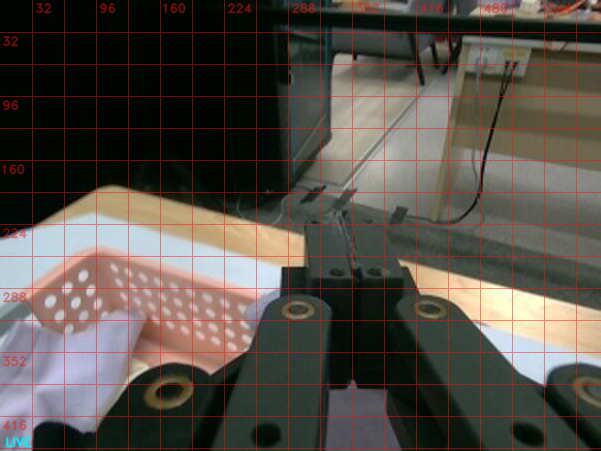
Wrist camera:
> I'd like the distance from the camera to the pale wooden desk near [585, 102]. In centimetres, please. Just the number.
115.2
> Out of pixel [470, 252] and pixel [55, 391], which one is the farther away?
pixel [470, 252]
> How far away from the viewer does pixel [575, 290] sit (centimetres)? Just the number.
128.6
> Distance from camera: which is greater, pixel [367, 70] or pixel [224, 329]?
pixel [367, 70]
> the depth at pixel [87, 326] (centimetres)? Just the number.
33.5
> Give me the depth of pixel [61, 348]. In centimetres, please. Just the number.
29.6
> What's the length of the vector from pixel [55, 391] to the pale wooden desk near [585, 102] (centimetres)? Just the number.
139.8
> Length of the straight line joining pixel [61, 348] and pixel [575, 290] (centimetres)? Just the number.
145.2
